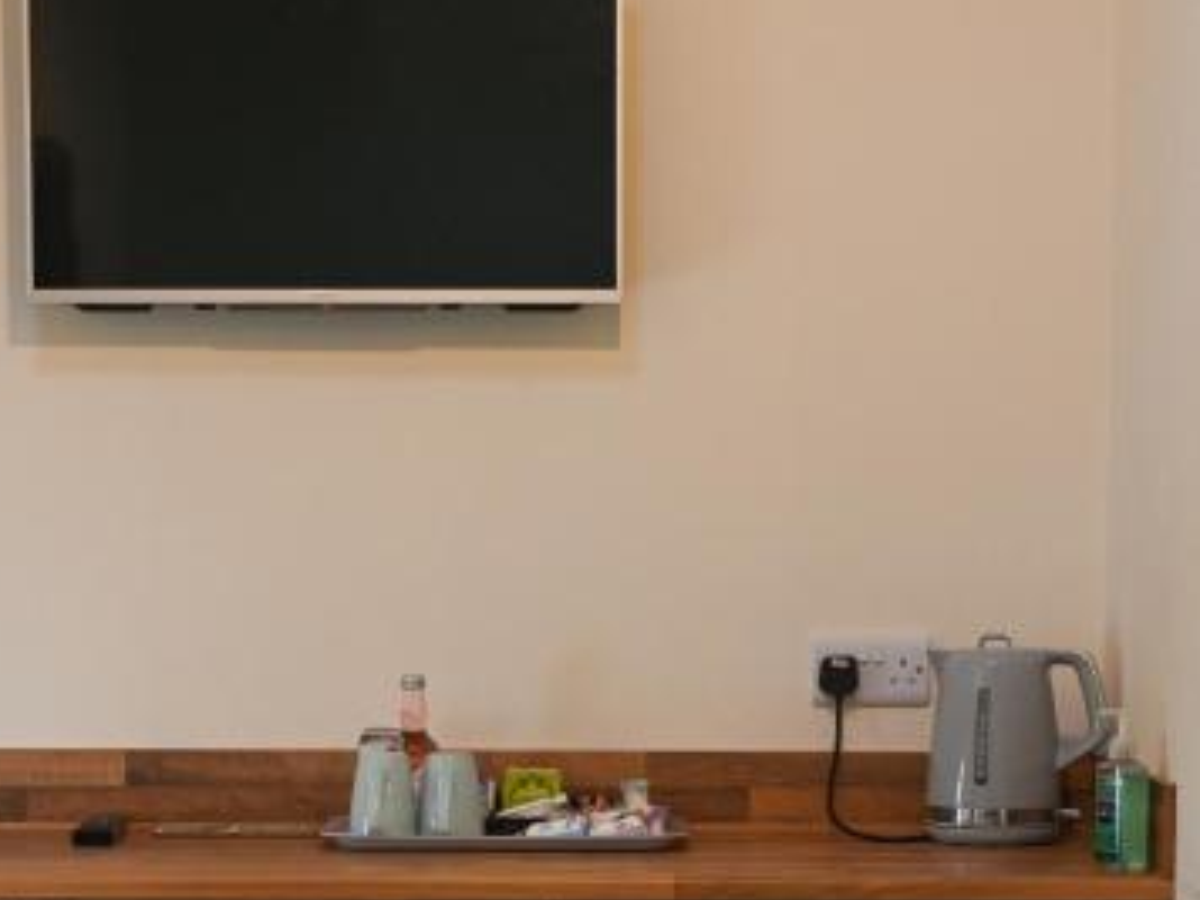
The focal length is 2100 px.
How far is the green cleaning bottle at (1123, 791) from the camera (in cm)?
233.4
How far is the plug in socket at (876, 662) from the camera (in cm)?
279.3
